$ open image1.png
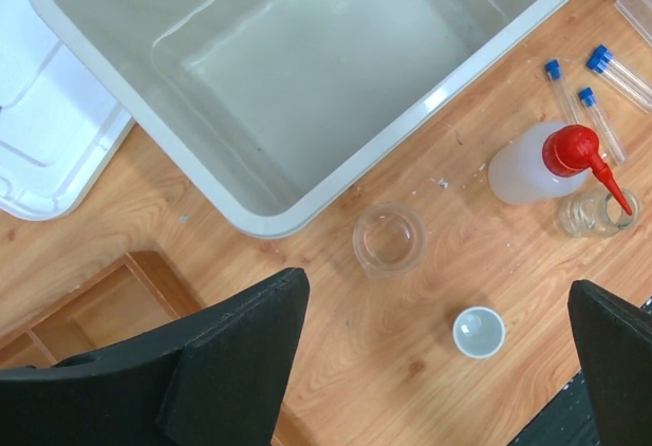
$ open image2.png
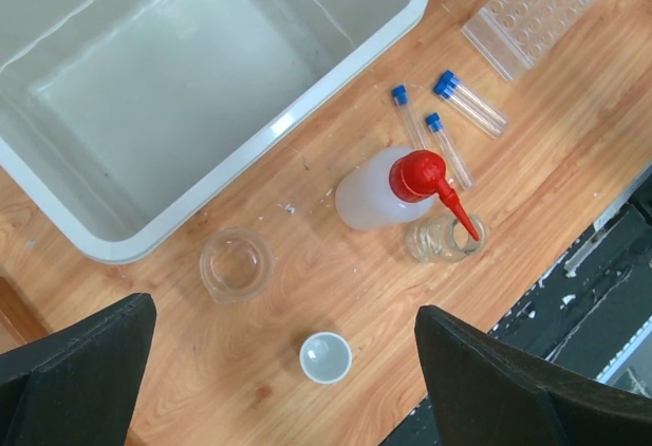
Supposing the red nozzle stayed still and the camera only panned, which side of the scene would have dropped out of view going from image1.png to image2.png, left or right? Left.
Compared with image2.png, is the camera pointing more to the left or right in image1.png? Left.
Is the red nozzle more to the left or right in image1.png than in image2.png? Right.
